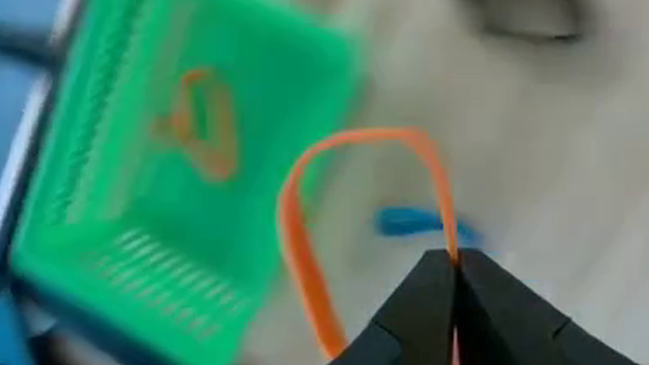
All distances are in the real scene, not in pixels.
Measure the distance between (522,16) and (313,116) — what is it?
10.5cm

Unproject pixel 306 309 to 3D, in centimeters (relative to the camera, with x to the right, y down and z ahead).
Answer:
(-0.8, 6.3, 28.4)

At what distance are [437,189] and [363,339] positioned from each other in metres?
0.189

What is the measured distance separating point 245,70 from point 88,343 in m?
0.174

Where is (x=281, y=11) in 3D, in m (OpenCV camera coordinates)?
(-0.015, -0.064, 0.216)

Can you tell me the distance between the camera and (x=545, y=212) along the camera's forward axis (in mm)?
237

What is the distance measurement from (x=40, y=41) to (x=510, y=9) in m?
0.220

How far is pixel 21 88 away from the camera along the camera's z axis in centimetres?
132.8

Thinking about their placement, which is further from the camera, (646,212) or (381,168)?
(381,168)

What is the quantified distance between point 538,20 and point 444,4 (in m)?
0.042

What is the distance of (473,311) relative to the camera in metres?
0.081

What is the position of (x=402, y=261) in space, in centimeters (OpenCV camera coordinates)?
(3.7, 3.7, 26.5)

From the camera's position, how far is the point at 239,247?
0.295m

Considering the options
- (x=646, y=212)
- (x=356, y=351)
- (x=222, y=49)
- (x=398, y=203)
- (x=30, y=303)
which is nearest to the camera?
(x=356, y=351)

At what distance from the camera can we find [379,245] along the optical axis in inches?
10.56

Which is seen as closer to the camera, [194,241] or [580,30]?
[580,30]

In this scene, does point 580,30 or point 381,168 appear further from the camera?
point 381,168

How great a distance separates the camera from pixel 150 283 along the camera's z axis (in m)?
0.283

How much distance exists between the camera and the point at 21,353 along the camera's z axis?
0.326 metres

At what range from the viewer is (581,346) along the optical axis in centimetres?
6.4

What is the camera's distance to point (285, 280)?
0.947 ft

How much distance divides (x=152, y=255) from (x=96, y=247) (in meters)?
0.026

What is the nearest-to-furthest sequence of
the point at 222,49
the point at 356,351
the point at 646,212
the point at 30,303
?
the point at 356,351 → the point at 646,212 → the point at 222,49 → the point at 30,303
